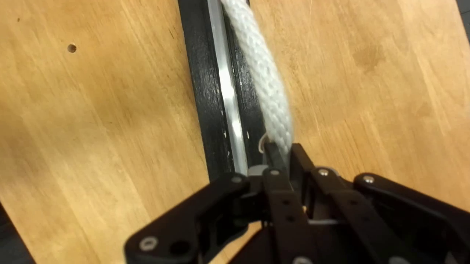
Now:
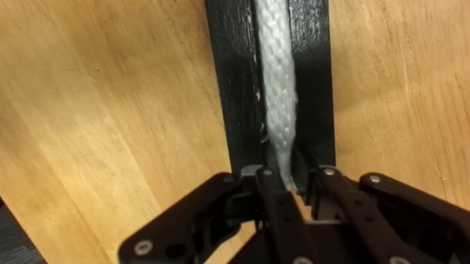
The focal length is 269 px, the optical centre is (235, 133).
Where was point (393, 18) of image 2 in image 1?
[304, 87]
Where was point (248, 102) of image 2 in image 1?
[219, 139]
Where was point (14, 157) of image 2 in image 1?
[34, 192]
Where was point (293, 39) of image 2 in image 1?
[243, 102]
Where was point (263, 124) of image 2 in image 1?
[229, 152]
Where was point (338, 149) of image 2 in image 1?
hidden
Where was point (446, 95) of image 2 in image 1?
[342, 131]
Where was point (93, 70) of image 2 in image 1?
[107, 122]
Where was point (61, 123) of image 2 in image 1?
[78, 162]
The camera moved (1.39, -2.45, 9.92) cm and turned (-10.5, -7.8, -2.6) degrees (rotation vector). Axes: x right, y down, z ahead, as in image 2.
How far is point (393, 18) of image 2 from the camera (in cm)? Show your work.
Same point in image 1: (304, 87)
Lens distortion: small
Without the rotation = (304, 87) rotated by (10.5, 7.8, 2.6) degrees = (353, 35)
Shift in x = 353 - 393 = -40 px
Pixels from centre = 353 - 235 = 118 px
Depth = (focal length * move right - pixels from centre * move ahead) / shift = (269 * 1.39 - 118 * 9.92) / (-40) = (373.91 - 1170.56) / (-40) = -796.65 / (-40) = 19.9 cm
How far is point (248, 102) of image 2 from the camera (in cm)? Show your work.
Same point in image 1: (219, 139)
Lens distortion: small
Without the rotation = (219, 139) rotated by (10.5, 7.8, 2.6) degrees = (257, 89)
Shift in y = 89 - 102 = -13 px
Pixels from centre = 89 - 133 = -44 px
Depth = (focal length * move down - pixels from centre * move ahead) / shift = (269 * (-2.45) - (-44) * 9.92) / (-13) = (-659.05 - (-436.48)) / (-13) = -222.57 / (-13) = 17.1 cm
